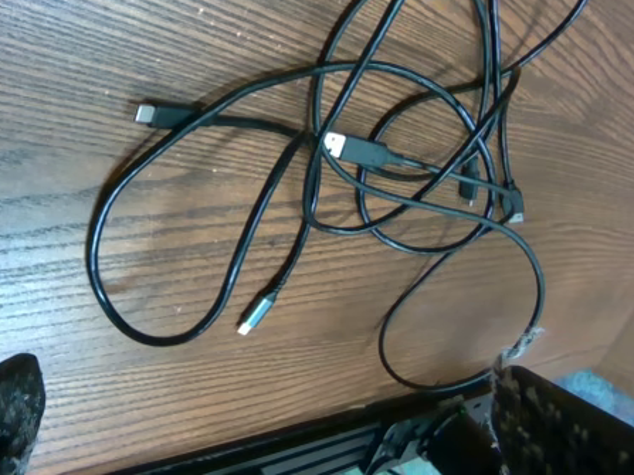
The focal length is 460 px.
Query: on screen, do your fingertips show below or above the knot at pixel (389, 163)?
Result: The fingertips appear below the knot at pixel (389, 163) in the photo.
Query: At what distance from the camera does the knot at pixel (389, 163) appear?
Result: It's about 28.8 centimetres away.
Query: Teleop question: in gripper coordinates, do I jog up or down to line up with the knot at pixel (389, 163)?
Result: To aim directly at the knot at pixel (389, 163), the end effector must shift, in its own frame, down.
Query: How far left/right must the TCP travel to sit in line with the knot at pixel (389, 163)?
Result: Roughly 7.2 centimetres to the right for the knot at pixel (389, 163).
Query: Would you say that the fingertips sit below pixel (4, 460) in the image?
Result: No.
